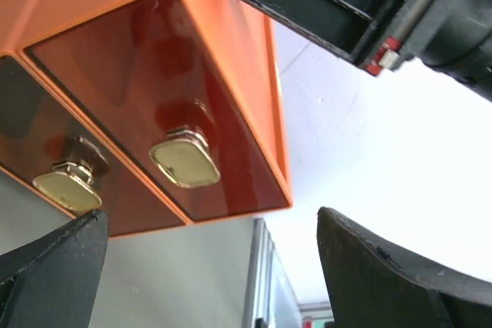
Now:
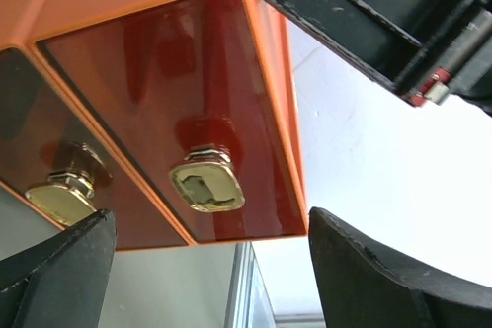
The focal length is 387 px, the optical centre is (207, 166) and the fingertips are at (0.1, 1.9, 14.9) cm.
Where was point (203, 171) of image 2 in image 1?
[177, 148]
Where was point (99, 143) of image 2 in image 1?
[90, 134]
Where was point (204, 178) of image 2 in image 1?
[180, 155]
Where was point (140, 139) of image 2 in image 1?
[126, 128]
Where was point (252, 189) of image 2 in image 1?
[229, 164]
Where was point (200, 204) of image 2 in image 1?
[180, 179]
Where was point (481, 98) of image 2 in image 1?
[444, 65]
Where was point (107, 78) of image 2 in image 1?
[88, 75]
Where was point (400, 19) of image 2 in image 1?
out of view
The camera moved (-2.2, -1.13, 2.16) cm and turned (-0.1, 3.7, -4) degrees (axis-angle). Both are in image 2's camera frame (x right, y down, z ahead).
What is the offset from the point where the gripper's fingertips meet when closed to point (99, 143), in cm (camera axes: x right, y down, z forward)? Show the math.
Match in image 1: (90, 134)
Lens distortion: small
With the camera's turn undone = (90, 134) rotated by (0.1, -3.7, 4) degrees = (65, 123)
Disparity in x = 65 - 99 = -34 px
Pixels from centre = 65 - 207 = -142 px
Depth = (focal length · move right - pixels from centre · move ahead) / disparity = (387 · (-2.2) - (-142) · 2.16) / (-34) = (-851.4 - (-306.72)) / (-34) = -544.68 / (-34) = 16.0 cm
Right of the camera = (x - centre x) · depth / focal length = (99 - 207) · 16.0 / 387 = -4.5 cm
Down from the camera = (y - centre y) · depth / focal length = (143 - 166) · 16.0 / 387 = -1.0 cm
From the fingertips = (right, down, depth) - fingertips = (-4.5, -1.0, 16.0) - (0.1, 1.9, 14.9) = (-4.6, -2.9, 1.1) cm
If I closed now, would that point be between the fingertips? no
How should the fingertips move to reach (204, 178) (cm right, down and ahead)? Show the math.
Match in image 1: (180, 155)
Lens distortion: small
With the camera's turn undone = (180, 155) rotated by (0.1, -3.7, 4) degrees = (156, 152)
Disparity in x = 156 - 204 = -48 px
Pixels from centre = 156 - 207 = -51 px
Depth = (focal length · move right - pixels from centre · move ahead) / disparity = (387 · (-2.2) - (-51) · 2.16) / (-48) = (-851.4 - (-110.16)) / (-48) = -741.24 / (-48) = 15.4 cm
Right of the camera = (x - centre x) · depth / focal length = (204 - 207) · 15.4 / 387 = -0.1 cm
Down from the camera = (y - centre y) · depth / focal length = (178 - 166) · 15.4 / 387 = 0.5 cm
From the fingertips = (right, down, depth) - fingertips = (-0.1, 0.5, 15.4) - (0.1, 1.9, 14.9) = (-0.2, -1.4, 0.5) cm
If I closed now, would that point be between the fingertips? maybe
